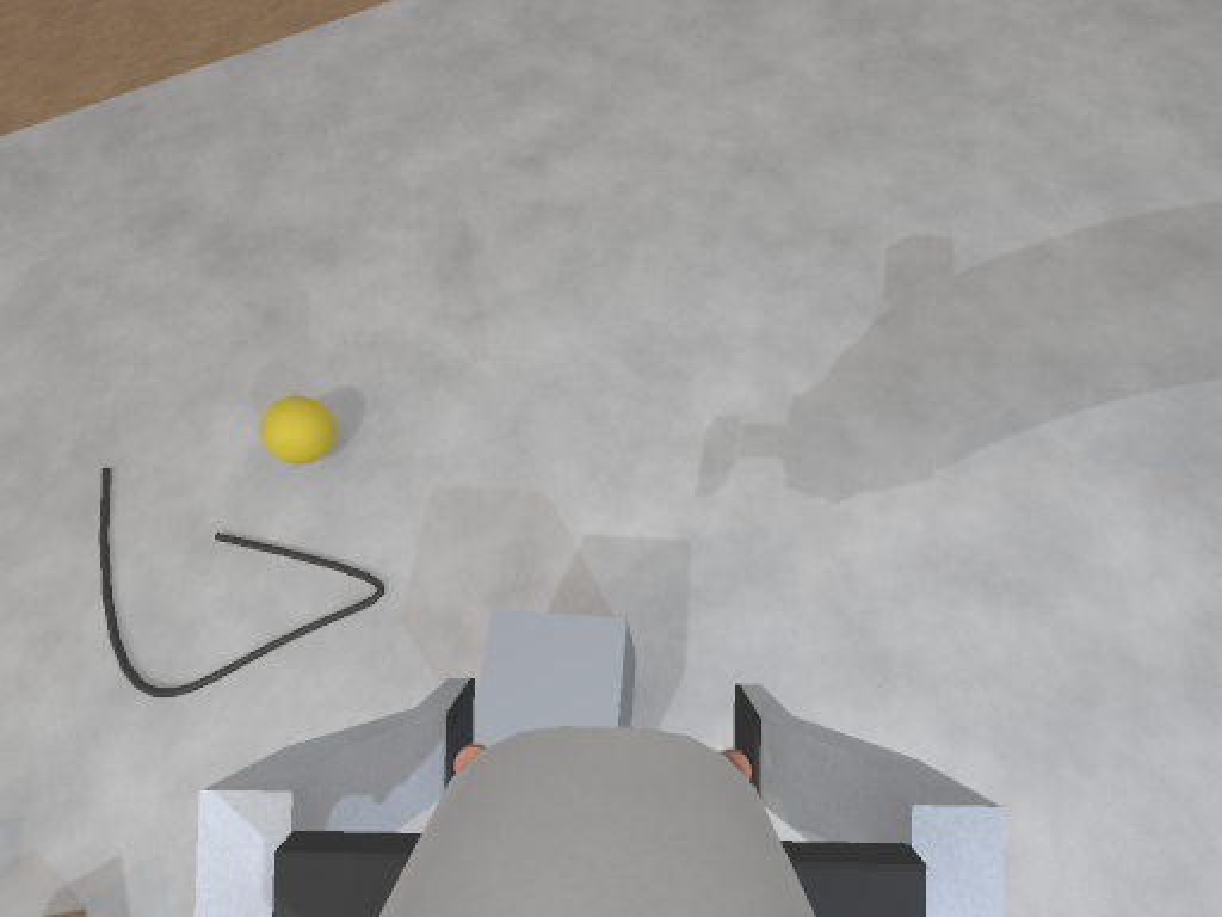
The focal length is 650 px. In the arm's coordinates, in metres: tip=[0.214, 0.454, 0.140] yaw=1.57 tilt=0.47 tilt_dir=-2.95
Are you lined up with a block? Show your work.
Block: at (554, 674)
Spot straight below the gripper: (639, 762)
Error right in the image ≈ -0.029 m
Error up in the image ≈ 0.026 m
Image right, in the arm's axes = (cos(yaw), sin(yaw)) = (cos(1.57), sin(1.57)) = (0.001, 1.000)
Image up, in the arm's axes = (-sin(yaw), cos(yaw)) = (-1.000, 0.001)
Move = error right × image right + error up × image up = -0.029 × (0.001, 1.000) + 0.026 × (-1.000, 0.001) = (-0.026, -0.029) m
Target = tip + move = (0.214, 0.454) + (-0.026, -0.029) = (0.188, 0.425) m
Length of the move = √((-0.026)² + (-0.029)²) = 0.039 m
Lined up (within 0.02 m)? 0.039 ≥ 0.02, so no
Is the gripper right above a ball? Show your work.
Ball: at (297, 431)
Spot straight below the gripper: (639, 762)
Error right in the image ≈ -0.188 m
Error up in the image ≈ 0.164 m
Image right, in the arm's axes = (cos(yaw), sin(yaw)) = (cos(1.57), sin(1.57)) = (0.001, 1.000)
Image up, in the arm's axes = (-sin(yaw), cos(yaw)) = (-1.000, 0.001)
Move = error right × image right + error up × image up = -0.188 × (0.001, 1.000) + 0.164 × (-1.000, 0.001) = (-0.164, -0.188) m
Target = tip + move = (0.214, 0.454) + (-0.164, -0.188) = (0.050, 0.266) m
Length of the move = √((-0.164)² + (-0.188)²) = 0.249 m
Lined up (within 0.02 m)? 0.249 ≥ 0.02, so no
